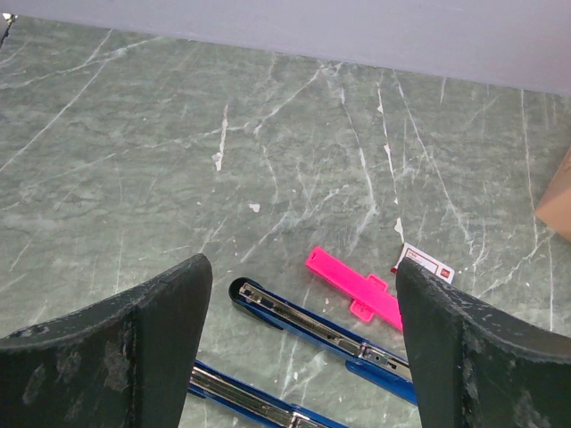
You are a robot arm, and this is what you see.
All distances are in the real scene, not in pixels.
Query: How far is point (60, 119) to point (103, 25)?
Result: 0.173m
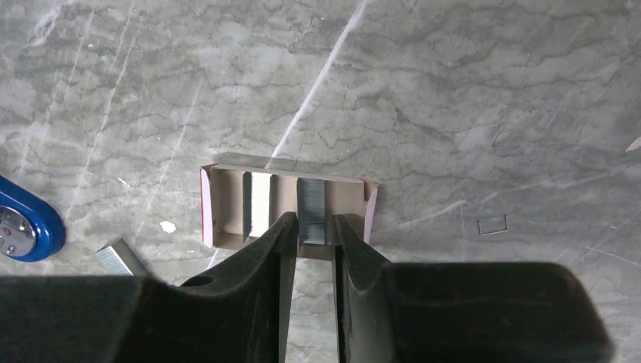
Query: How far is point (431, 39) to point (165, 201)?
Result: 0.141m
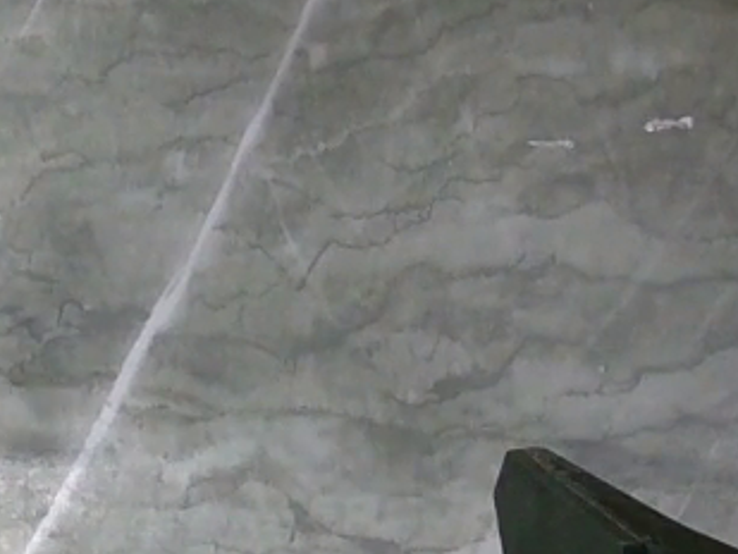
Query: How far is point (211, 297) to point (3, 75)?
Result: 0.046m
